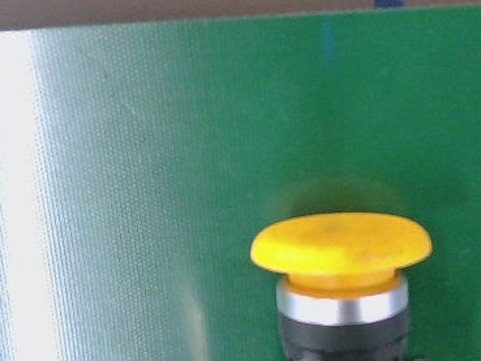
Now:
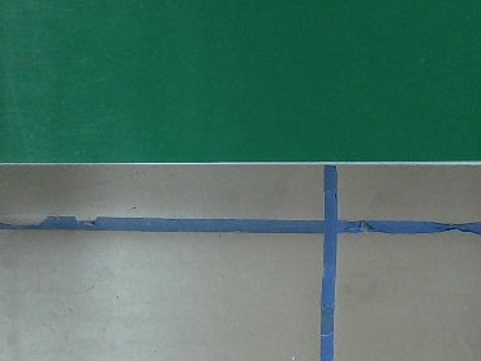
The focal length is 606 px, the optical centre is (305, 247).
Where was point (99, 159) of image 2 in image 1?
out of view
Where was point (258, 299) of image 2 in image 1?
out of view
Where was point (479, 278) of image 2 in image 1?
out of view
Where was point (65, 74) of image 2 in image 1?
out of view
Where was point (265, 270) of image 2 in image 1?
out of view
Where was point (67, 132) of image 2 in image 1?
out of view
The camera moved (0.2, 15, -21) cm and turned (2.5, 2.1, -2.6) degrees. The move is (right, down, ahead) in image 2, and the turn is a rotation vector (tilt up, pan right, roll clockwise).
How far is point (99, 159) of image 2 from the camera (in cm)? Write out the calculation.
Same point in image 1: out of view, so can't triangulate
Estimated depth ≈ 37.1 cm
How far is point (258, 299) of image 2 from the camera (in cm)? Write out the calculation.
Same point in image 1: out of view, so can't triangulate
Estimated depth ≈ 46.3 cm
